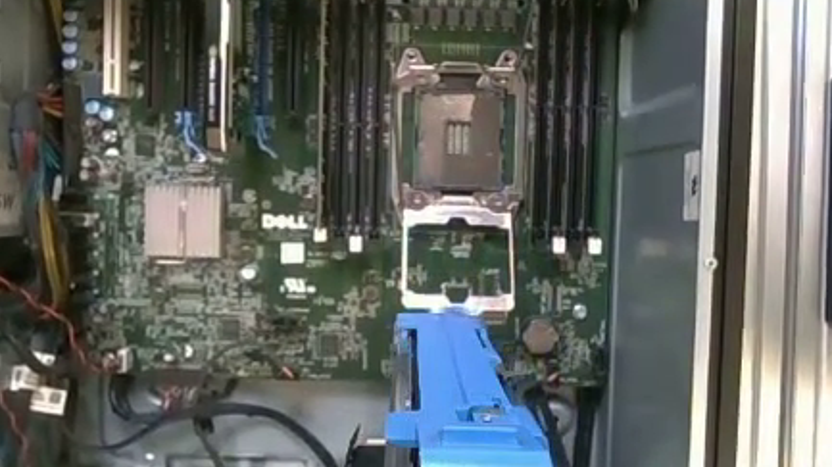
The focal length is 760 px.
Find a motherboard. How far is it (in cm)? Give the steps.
Position in the image: (342, 110)
Endpoints: (73, 114), (611, 118)
Span in pixels = √((611 − 73)² + (118 − 114)²) = 538 px
True span ≈ 31.5 cm
Depth = focal length × true span / span in pixels = 760 × 31.5 / 538 = 44.5 cm
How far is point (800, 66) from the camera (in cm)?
46.9
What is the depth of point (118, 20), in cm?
43.1
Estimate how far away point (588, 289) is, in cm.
45.5
